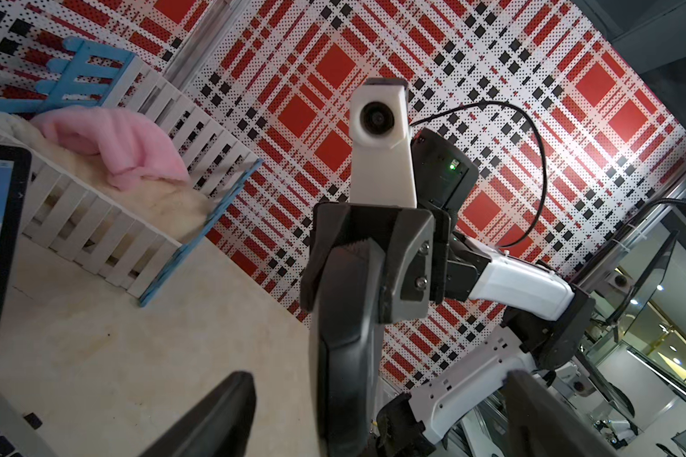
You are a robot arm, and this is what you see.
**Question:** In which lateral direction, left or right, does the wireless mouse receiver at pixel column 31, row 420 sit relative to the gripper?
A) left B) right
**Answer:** A

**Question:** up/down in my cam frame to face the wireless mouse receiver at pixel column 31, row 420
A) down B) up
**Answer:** A

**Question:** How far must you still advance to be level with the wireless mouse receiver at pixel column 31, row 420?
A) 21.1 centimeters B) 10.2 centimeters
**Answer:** B

